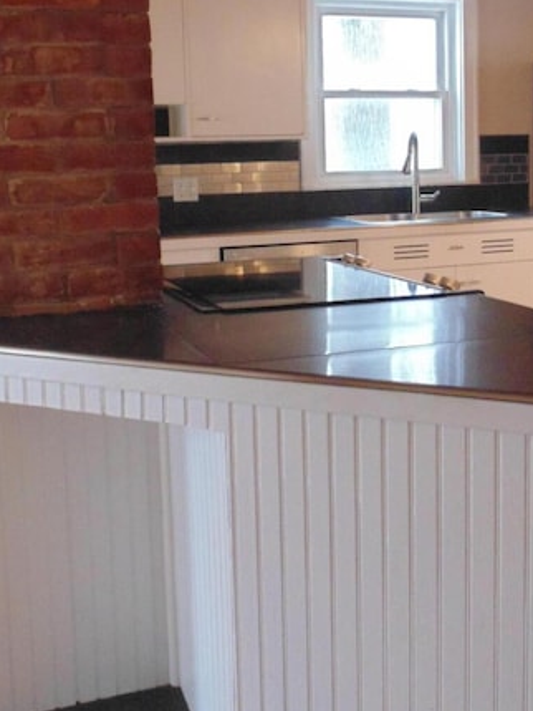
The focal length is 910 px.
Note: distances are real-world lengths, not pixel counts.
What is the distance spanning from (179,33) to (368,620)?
3.12 m

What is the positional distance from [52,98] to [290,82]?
253cm

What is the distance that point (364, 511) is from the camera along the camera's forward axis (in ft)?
4.22

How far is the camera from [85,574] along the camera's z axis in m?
1.94

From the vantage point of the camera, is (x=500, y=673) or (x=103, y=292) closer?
(x=500, y=673)

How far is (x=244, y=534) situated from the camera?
137cm

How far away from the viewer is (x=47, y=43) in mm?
1701

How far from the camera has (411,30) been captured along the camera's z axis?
4.64 metres

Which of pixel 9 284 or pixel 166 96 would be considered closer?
pixel 9 284

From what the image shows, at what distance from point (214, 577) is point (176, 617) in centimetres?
48

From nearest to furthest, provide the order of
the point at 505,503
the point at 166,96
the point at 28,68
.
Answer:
the point at 505,503 → the point at 28,68 → the point at 166,96

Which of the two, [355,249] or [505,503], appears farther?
[355,249]

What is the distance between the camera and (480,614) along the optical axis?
1256 millimetres

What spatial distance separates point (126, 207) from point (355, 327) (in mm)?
545

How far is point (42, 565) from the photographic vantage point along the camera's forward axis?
6.22 feet

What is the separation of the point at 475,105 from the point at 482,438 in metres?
3.87

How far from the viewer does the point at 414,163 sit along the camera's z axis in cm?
445

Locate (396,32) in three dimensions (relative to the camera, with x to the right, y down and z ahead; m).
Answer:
(0.68, -1.69, 4.62)

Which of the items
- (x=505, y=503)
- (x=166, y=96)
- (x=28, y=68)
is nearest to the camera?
(x=505, y=503)

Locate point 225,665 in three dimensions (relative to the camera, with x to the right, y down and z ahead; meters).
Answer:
(-0.06, 0.48, 1.49)

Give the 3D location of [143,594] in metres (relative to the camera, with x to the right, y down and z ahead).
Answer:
(-0.26, 0.49, 2.00)

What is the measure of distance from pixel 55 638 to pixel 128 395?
758 mm

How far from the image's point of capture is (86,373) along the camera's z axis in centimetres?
145
